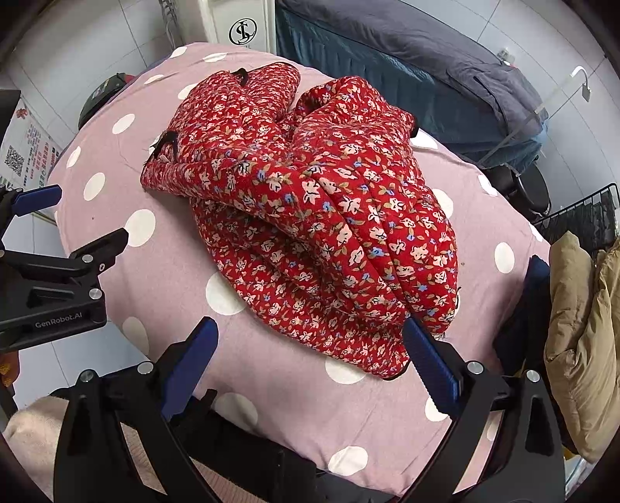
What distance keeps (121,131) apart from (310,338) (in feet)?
1.797

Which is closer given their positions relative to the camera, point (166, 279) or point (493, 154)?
point (166, 279)

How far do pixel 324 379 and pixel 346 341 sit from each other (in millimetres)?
78

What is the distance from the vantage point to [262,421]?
0.264 meters

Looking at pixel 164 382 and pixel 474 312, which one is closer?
pixel 164 382

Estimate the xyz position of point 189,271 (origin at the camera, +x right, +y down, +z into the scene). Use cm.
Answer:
(-16.2, 2.0, 29.3)

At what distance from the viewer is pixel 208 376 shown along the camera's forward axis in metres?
0.269

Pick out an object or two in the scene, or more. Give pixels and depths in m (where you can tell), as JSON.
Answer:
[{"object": "tan padded garment", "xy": [581, 348]}, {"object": "table", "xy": [279, 387], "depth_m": 0.276}]

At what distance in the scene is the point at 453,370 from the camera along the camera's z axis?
70mm

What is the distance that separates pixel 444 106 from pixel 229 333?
3.567 ft

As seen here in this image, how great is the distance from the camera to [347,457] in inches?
10.07

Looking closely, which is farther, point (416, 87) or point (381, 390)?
point (416, 87)

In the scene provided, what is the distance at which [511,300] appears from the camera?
31.7cm

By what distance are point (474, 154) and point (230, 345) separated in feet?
3.681

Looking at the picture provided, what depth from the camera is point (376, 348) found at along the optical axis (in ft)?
0.820

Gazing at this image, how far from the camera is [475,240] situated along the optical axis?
0.350 metres

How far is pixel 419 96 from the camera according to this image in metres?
0.794

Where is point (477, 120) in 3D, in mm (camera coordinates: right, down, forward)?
(660, -539, 649)
